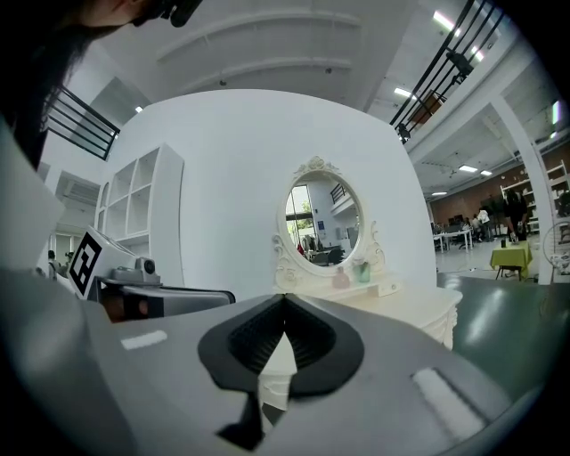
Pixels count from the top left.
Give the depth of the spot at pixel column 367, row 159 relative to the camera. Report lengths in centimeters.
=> about 78.3 cm
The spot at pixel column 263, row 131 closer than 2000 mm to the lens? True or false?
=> true
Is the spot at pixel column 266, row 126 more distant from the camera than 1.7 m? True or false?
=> false
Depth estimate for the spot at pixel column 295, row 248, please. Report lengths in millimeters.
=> about 702 mm
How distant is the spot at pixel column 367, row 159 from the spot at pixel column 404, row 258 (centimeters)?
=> about 70.2 cm
